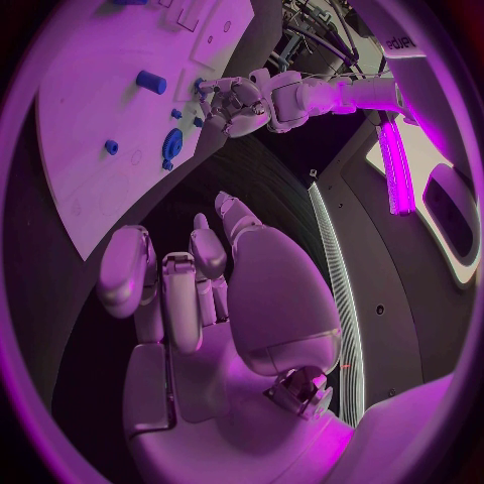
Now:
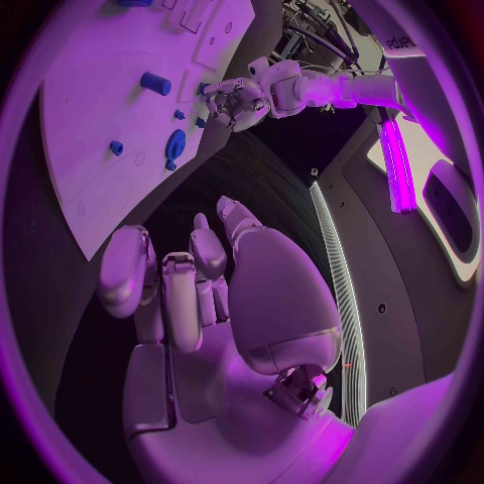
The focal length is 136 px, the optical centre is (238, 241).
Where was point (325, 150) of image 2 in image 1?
[324, 151]
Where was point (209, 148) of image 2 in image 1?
[207, 148]
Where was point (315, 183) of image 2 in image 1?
[313, 184]
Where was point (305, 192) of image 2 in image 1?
[303, 193]
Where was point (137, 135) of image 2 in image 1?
[133, 134]
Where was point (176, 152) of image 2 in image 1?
[173, 152]
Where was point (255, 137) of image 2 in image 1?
[254, 137]
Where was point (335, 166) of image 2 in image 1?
[334, 168]
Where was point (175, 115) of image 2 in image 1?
[172, 114]
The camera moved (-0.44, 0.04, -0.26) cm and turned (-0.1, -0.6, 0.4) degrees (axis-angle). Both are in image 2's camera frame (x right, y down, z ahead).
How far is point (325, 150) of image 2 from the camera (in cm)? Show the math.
In image 1: (324, 151)
Lens distortion: too large to triangulate
Estimated depth ~ 223.8 cm
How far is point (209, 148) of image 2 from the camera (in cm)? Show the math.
In image 1: (207, 148)
Lens distortion: too large to triangulate
Estimated depth ~ 51.8 cm
